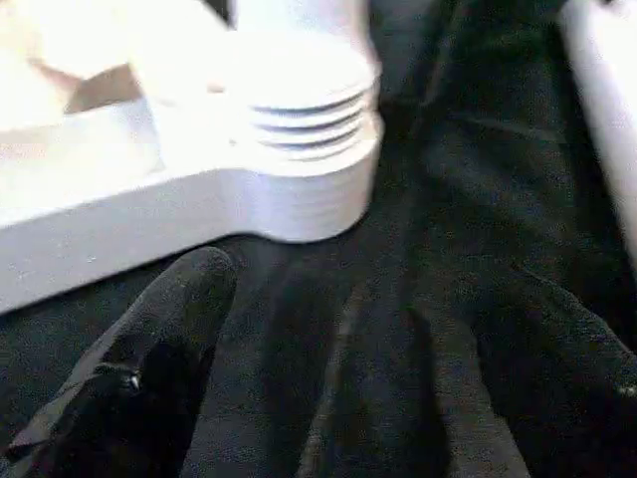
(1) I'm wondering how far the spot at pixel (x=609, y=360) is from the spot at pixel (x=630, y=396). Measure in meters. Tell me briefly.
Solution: They're about 0.006 m apart.
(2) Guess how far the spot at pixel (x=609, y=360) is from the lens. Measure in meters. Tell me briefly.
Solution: 0.063 m from the camera.
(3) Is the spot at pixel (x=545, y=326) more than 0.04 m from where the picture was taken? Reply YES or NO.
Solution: YES.
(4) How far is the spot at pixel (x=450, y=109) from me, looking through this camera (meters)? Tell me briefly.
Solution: The depth is 0.202 m.
